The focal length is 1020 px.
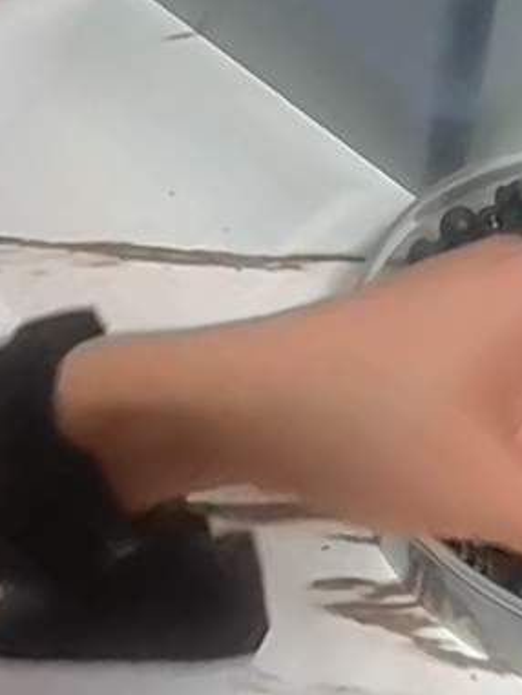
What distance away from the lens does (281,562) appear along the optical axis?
13.96 inches

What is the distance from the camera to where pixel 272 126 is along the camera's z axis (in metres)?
0.50

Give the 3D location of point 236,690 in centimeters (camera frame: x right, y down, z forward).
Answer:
(-0.7, 10.9, 33.3)

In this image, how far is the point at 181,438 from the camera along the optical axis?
0.22m

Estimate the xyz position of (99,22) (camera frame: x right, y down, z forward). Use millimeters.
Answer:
(-83, -170, 533)

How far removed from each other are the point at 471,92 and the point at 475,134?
3.0 centimetres

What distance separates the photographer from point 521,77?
39.6cm

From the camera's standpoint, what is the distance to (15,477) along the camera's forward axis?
0.759 feet

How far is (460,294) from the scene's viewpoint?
0.21 metres

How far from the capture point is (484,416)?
212 mm

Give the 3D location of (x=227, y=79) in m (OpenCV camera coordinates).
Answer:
(-0.017, -0.137, 0.516)

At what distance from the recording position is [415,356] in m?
0.21

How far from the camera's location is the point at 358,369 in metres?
0.21
